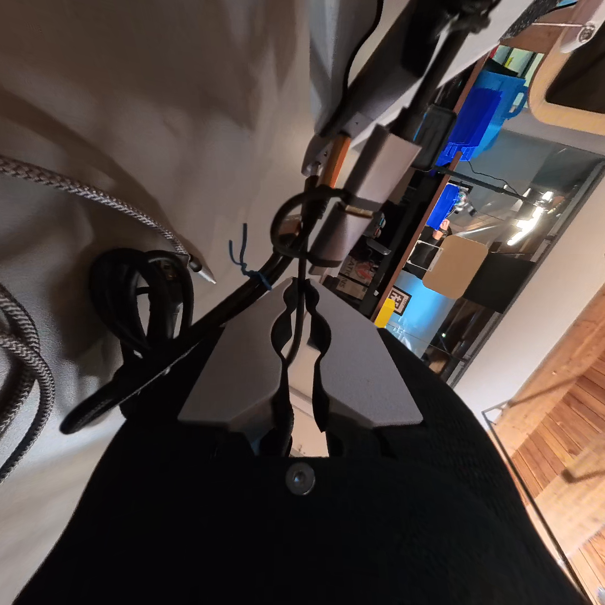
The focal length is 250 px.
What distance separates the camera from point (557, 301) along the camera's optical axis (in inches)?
121.63

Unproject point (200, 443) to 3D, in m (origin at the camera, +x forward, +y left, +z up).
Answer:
(0.060, 0.024, -0.033)

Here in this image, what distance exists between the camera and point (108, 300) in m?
0.100

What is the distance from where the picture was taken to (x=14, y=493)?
11.0cm

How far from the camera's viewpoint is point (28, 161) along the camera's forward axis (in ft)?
0.226

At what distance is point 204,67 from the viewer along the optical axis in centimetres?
10.0

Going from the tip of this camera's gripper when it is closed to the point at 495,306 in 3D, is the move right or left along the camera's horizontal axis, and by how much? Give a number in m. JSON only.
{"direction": "right", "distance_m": 1.023}

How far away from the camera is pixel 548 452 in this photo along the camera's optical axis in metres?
2.995

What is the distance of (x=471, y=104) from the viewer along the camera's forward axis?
1399mm

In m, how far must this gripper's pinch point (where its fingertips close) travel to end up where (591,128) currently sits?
0.454

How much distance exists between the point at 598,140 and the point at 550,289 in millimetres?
1632

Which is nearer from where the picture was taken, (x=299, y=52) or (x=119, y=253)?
(x=119, y=253)

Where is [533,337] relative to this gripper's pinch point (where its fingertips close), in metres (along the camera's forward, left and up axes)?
(3.087, -2.946, -0.458)

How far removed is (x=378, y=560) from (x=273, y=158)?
190 mm

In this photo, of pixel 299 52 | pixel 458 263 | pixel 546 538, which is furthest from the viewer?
pixel 546 538

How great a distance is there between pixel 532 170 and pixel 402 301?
2.329 meters

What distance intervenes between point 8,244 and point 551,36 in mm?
2998

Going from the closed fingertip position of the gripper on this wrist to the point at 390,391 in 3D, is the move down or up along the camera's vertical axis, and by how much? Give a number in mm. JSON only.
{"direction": "down", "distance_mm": 38}

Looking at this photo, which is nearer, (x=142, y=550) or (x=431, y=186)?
(x=142, y=550)

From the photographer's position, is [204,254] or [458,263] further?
[458,263]

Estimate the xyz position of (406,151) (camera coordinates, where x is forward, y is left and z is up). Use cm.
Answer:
(7.9, -3.2, 4.7)

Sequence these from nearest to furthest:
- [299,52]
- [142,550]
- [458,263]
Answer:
[142,550] → [299,52] → [458,263]

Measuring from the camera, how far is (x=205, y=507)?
0.046 meters

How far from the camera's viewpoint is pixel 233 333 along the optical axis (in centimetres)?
9.4

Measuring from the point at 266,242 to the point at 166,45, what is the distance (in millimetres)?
135

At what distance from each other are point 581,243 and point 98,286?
173.14 inches

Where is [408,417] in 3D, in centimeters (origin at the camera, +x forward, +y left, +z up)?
(6.5, -2.7, -2.9)
